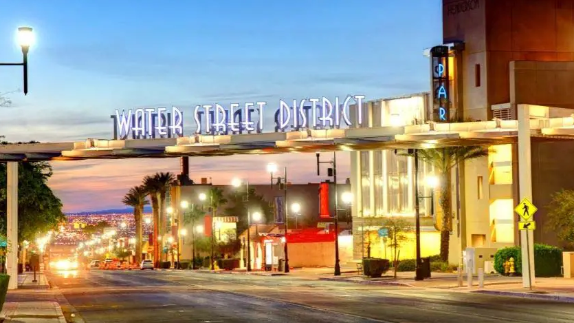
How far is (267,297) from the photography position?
1449 inches

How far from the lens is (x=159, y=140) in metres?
47.9

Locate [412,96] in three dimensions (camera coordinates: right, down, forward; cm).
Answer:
(959, -493, 7269)

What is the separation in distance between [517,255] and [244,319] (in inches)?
1110

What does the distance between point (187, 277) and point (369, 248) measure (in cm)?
1361

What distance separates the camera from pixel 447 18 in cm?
6776

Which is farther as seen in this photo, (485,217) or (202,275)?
(202,275)

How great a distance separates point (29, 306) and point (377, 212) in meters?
47.9

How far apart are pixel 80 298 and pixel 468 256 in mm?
16932

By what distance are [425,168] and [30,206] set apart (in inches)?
1152

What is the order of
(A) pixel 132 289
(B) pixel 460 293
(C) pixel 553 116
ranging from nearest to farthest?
(B) pixel 460 293 → (A) pixel 132 289 → (C) pixel 553 116

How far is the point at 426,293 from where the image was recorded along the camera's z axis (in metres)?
38.6

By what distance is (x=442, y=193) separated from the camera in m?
63.5

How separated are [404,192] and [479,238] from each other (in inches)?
427

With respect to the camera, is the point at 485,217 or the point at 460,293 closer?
the point at 460,293

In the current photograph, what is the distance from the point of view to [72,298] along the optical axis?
39837 mm

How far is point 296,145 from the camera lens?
47283 mm

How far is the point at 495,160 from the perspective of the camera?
63.2 metres

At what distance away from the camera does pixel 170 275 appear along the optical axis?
74550mm

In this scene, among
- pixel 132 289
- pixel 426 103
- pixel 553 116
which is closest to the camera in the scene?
pixel 132 289

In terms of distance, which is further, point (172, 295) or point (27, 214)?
point (27, 214)

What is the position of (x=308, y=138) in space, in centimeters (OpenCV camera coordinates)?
(109, -112, 4703)

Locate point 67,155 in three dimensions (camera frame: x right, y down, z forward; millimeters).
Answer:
(-11159, -279, 48380)
